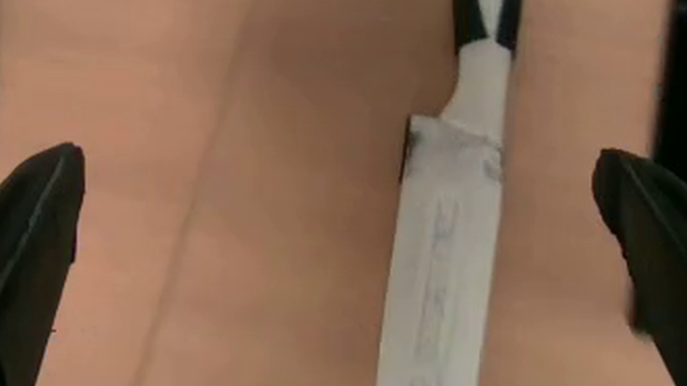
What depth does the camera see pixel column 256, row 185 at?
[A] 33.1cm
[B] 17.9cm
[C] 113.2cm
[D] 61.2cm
[A] 33.1cm
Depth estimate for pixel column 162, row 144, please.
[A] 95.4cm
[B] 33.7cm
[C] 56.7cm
[B] 33.7cm
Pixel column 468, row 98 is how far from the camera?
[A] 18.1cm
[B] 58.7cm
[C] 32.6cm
[C] 32.6cm
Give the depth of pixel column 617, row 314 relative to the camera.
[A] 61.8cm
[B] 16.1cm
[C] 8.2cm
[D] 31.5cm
[D] 31.5cm
